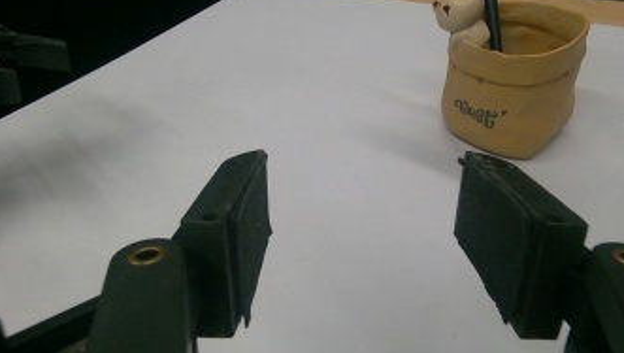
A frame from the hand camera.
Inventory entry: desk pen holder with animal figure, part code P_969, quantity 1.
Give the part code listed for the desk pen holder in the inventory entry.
The part code listed for the desk pen holder is P_969.
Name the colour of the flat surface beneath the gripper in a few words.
White or pale grey
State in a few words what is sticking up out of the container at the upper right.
A thin dark stick-like object
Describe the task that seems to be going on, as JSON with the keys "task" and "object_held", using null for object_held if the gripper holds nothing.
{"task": "open gripper positioned over a table near a container, possibly about to reach for something or having just let go", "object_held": null}
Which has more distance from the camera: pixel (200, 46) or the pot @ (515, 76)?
pixel (200, 46)
